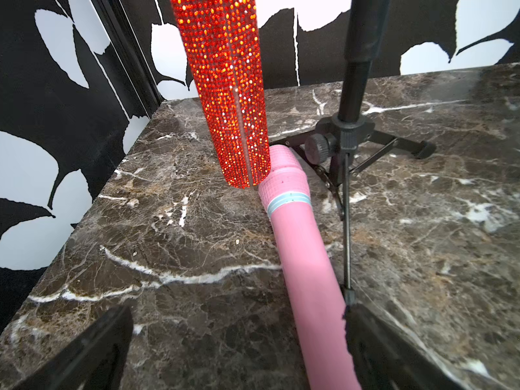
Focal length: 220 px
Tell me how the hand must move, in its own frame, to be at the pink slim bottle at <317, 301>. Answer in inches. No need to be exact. Shift 2in to the right, 1in down and 1in forward.
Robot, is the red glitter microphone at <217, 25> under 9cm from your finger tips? no
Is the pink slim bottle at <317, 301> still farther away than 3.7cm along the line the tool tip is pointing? no
